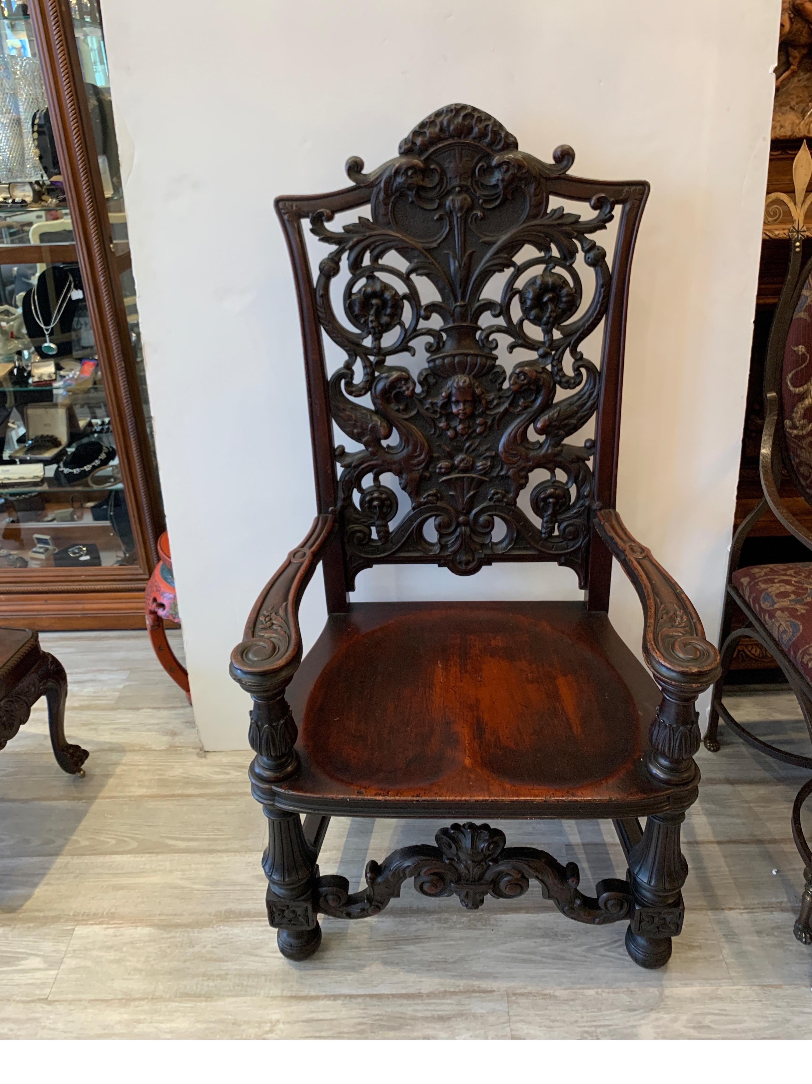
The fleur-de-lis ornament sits 1.80 m from the camera.
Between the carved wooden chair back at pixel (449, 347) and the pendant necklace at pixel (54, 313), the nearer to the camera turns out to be the carved wooden chair back.
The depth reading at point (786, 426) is 1.84 m.
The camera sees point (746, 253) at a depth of 1.78 m.
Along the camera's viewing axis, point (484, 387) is 1.70 m out.
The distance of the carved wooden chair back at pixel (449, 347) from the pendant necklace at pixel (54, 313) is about 1.22 m.
